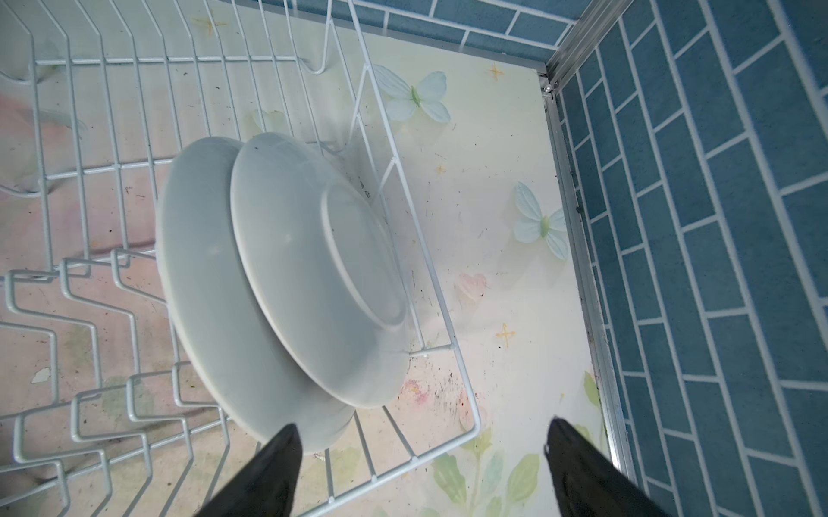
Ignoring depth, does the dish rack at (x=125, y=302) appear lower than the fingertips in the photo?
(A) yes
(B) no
B
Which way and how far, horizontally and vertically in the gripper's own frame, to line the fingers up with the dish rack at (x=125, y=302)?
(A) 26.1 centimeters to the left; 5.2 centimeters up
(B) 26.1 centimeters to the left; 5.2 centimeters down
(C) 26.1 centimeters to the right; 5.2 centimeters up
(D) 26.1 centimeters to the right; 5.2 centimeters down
B
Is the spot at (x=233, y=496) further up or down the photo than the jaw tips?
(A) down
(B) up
A
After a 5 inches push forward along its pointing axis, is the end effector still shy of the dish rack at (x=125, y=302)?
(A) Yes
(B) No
A
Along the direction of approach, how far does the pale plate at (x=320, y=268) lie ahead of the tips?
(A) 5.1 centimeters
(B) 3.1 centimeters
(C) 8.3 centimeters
C
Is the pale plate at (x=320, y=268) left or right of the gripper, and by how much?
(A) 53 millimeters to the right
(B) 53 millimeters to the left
B
